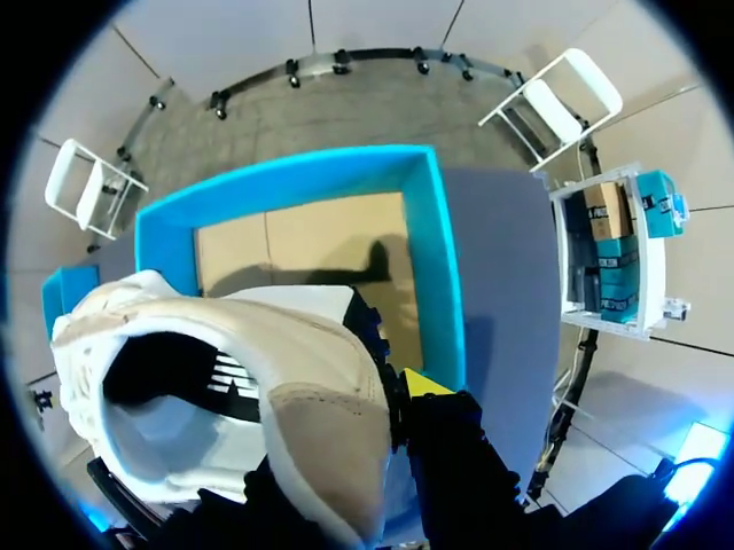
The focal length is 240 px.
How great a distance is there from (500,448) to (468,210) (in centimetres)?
51.6

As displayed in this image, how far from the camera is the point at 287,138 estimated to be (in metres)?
1.06

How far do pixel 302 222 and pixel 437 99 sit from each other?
4.601ft

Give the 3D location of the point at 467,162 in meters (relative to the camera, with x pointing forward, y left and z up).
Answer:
(1.186, -0.475, 0.676)

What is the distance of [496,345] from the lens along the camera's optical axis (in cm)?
38.8

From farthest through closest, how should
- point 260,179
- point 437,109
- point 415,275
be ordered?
point 437,109
point 415,275
point 260,179

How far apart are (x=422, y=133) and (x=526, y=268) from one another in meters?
1.10

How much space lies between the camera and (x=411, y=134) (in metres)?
1.14

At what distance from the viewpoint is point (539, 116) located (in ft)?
4.19

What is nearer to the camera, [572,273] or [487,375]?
[487,375]

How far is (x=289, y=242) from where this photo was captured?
33.4cm

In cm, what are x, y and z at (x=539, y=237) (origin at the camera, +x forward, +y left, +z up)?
(39.6, -30.6, 8.6)

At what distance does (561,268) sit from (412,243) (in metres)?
1.29

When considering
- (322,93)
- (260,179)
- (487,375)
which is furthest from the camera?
(322,93)

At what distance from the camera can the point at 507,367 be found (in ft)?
1.29

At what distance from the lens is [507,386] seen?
0.40 meters

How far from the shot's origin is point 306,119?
106.6 centimetres

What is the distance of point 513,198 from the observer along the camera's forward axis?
1.262ft

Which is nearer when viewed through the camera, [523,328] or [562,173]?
[523,328]

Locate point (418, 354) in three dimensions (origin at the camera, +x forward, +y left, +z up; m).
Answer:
(0.365, -0.055, -0.115)

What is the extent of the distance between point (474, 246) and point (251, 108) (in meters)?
1.51

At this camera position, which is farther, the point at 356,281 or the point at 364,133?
the point at 364,133

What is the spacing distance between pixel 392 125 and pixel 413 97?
278mm
